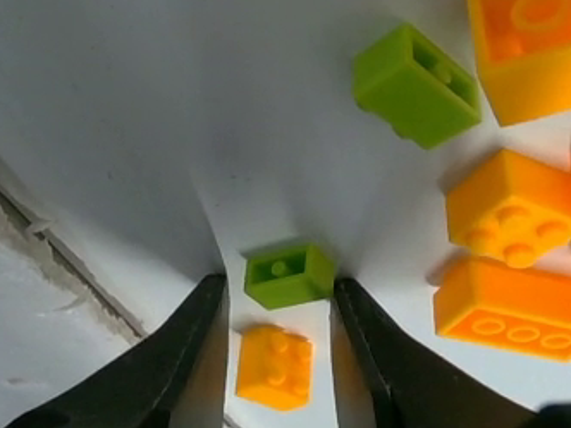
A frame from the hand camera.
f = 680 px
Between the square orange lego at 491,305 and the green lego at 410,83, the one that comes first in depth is the green lego.
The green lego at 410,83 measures 1 centimetre across.
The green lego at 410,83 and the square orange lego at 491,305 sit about 6 centimetres from each other.
